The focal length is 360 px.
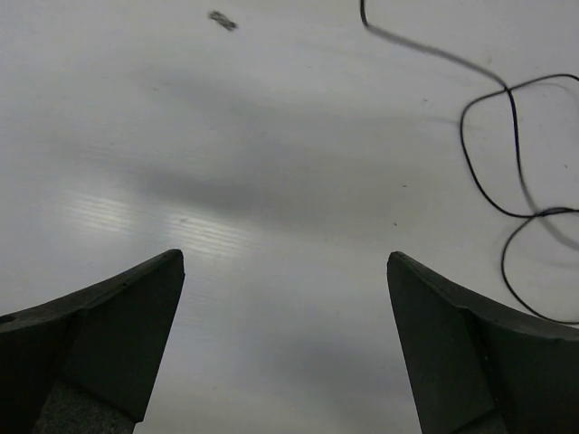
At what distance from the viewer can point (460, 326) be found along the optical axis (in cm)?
8.2

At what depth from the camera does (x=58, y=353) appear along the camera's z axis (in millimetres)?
73

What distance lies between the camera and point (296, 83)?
33.0cm

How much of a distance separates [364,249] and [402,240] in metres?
0.04

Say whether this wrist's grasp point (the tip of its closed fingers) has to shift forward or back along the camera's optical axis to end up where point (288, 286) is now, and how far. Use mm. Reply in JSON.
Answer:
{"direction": "forward", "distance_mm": 150}

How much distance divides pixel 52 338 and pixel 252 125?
27.2cm

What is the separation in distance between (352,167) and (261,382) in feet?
0.65

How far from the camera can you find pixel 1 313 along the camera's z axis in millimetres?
284

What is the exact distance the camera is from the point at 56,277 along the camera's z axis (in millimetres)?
290

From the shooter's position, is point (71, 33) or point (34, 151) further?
point (71, 33)

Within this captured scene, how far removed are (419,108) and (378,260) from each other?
148 millimetres

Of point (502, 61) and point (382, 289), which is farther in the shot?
point (502, 61)

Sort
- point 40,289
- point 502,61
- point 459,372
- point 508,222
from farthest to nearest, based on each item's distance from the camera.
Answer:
point 502,61, point 508,222, point 40,289, point 459,372

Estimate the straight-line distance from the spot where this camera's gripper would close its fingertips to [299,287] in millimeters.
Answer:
156

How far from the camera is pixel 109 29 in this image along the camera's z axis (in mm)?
329

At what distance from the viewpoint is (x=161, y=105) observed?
320 mm

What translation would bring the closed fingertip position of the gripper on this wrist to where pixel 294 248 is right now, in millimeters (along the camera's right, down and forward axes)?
(3, 10, 156)

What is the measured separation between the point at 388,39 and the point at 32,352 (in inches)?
14.44

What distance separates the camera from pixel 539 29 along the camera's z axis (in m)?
0.35

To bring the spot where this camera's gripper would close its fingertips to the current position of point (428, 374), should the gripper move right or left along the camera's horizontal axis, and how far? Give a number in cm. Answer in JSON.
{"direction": "right", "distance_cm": 4.4}

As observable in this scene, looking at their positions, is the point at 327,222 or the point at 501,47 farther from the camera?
the point at 501,47

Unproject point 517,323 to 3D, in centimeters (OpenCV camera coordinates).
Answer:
(4.8, 2.4, 7.6)

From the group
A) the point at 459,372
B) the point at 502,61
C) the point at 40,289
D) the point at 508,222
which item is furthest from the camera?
the point at 502,61

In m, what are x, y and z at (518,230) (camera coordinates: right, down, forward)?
(0.200, 0.014, 0.317)

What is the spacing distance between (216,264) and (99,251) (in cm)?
9.9

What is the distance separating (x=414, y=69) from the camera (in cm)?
33.9

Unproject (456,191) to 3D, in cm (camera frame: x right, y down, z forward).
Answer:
(14.4, -2.1, 32.1)
